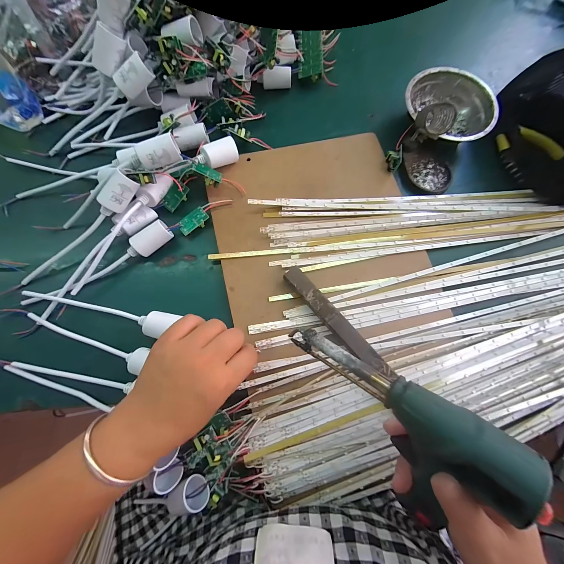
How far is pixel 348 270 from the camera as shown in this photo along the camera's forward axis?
30.2 cm

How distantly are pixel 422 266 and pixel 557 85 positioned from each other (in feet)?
0.995

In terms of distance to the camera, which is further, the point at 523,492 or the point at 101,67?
the point at 101,67

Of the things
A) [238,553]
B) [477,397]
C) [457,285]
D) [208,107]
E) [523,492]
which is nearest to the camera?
[523,492]

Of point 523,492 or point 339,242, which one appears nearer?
point 523,492

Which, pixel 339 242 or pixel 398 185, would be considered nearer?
pixel 339 242

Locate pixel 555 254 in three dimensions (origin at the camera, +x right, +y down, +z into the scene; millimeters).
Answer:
(352, -36, 305)

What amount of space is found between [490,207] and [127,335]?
0.483 m

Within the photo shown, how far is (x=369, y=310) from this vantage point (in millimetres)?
288

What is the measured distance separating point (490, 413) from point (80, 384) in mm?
456

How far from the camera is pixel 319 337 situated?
0.722 feet

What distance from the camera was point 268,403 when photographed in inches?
10.28

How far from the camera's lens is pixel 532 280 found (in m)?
0.303

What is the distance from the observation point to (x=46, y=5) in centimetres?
32.0

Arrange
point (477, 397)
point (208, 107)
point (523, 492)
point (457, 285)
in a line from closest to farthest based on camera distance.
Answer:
point (523, 492) < point (477, 397) < point (457, 285) < point (208, 107)

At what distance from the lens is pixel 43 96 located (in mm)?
342

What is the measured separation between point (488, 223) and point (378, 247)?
15.7cm

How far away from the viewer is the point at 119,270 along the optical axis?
0.972ft

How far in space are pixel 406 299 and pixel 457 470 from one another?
0.578 ft

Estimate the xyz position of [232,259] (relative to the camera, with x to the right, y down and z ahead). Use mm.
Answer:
(-62, -28, 294)

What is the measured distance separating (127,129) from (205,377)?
0.383 m

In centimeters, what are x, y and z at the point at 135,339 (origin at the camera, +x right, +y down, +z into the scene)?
(-15.8, 6.2, 25.5)

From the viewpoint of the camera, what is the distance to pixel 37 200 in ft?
1.034
